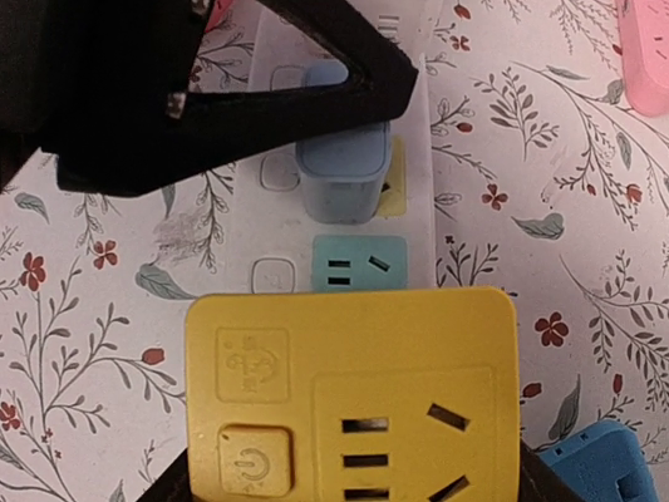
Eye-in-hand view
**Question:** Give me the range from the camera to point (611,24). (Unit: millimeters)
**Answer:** 220 mm.

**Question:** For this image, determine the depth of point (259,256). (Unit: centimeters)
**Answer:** 15.4 cm.

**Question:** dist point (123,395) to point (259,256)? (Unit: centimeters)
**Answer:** 9.4 cm.

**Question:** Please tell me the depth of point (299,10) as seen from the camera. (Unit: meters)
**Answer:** 0.084 m.

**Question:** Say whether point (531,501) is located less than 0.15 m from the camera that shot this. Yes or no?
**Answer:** Yes.

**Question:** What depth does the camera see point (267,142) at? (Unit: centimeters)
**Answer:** 9.6 cm.

